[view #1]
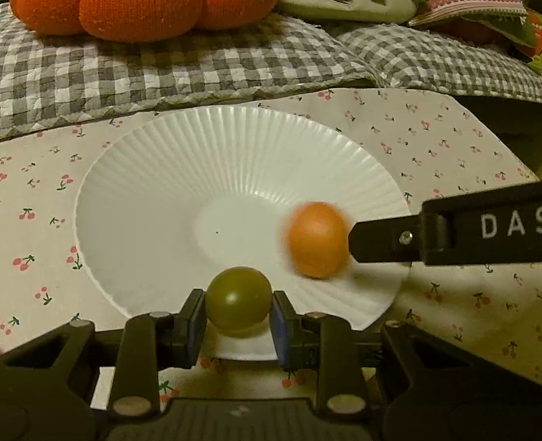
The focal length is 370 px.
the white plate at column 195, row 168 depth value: 265 millimetres
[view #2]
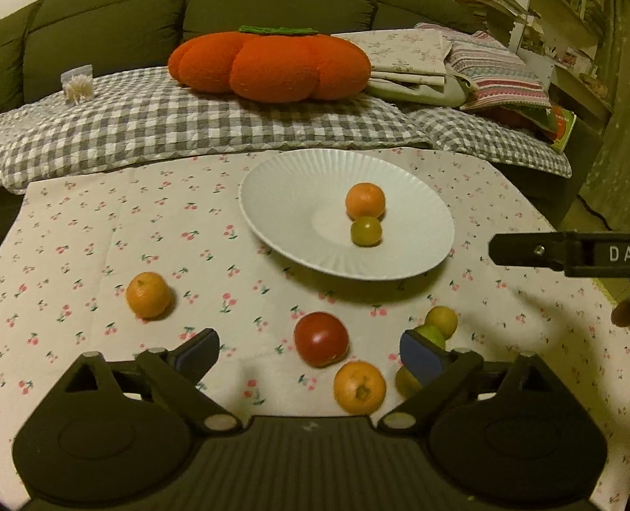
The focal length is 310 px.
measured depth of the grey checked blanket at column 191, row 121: 374 millimetres
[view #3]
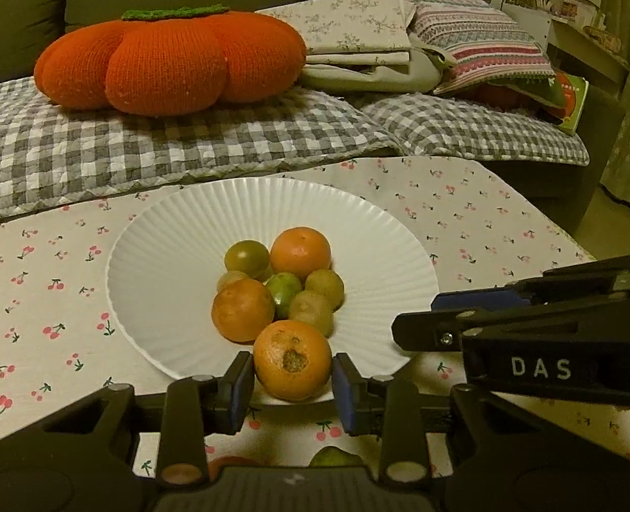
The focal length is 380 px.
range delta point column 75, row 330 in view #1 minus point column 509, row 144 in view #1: -609 millimetres
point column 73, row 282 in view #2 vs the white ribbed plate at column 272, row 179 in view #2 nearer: point column 73, row 282 in view #2
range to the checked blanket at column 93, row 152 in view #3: 327 millimetres
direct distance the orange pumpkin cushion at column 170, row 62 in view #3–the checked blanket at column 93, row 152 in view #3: 118 millimetres
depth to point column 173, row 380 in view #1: 173 millimetres
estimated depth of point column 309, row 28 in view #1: 480 millimetres
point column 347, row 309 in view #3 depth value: 250 millimetres
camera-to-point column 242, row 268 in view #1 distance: 156 millimetres
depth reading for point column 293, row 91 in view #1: 381 millimetres
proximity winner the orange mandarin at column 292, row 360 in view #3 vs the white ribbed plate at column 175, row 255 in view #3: the orange mandarin
